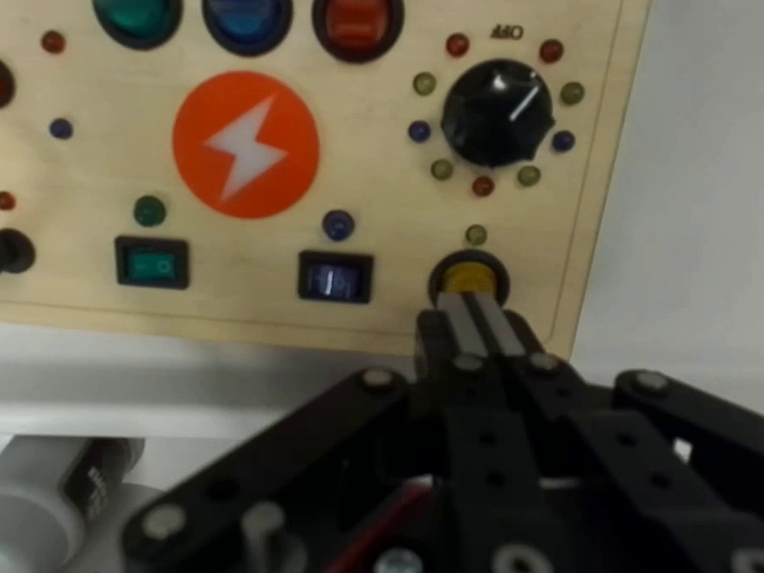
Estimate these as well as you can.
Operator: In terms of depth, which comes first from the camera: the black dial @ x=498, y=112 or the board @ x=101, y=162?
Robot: The black dial.
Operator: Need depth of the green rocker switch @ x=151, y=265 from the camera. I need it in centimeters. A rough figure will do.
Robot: 18 centimeters.
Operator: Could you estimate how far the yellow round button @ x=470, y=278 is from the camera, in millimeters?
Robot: 168 millimeters.
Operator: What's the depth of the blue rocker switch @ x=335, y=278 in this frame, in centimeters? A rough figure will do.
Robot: 17 centimeters.
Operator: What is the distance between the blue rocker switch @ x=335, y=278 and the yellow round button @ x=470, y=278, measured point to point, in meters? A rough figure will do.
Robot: 0.04 meters.
